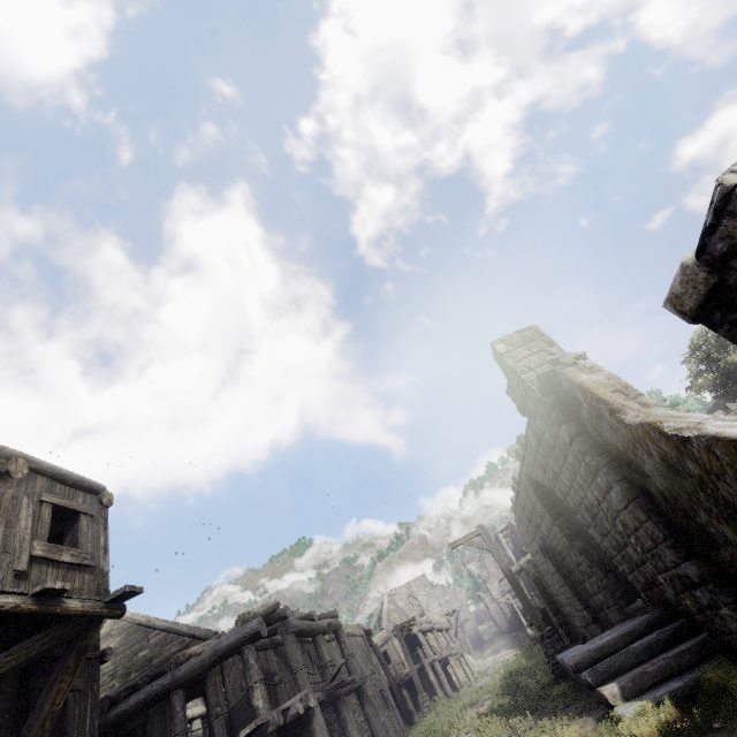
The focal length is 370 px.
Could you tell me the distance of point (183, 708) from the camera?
10344mm

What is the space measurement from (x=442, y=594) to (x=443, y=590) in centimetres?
78

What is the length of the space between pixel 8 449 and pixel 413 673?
952 inches

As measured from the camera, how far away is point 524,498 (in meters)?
13.8

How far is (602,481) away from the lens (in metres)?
7.34

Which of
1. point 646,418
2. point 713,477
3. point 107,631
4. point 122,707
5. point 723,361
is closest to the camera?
point 713,477

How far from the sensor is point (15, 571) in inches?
265

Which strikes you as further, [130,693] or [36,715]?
[130,693]

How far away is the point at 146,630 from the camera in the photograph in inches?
557

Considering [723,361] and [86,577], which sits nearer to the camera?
[86,577]

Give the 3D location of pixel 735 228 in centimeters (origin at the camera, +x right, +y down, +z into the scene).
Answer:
(306, -117, 307)

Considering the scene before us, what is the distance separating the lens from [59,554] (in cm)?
756

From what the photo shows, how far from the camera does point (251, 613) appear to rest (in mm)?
11648

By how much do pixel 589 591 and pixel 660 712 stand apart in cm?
776

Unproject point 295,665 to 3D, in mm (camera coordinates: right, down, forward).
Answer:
(-2367, 9600, 11930)

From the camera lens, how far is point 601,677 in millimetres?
7141

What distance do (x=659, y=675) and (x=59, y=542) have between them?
13240 mm

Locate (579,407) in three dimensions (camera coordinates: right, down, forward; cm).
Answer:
(422, 77, 736)

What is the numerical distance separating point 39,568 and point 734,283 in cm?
1139

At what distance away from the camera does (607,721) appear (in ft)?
20.1

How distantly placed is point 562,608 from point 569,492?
10.3m

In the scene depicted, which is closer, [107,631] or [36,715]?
[36,715]

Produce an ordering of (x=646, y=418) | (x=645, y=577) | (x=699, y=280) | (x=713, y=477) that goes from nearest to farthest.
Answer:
1. (x=699, y=280)
2. (x=713, y=477)
3. (x=646, y=418)
4. (x=645, y=577)
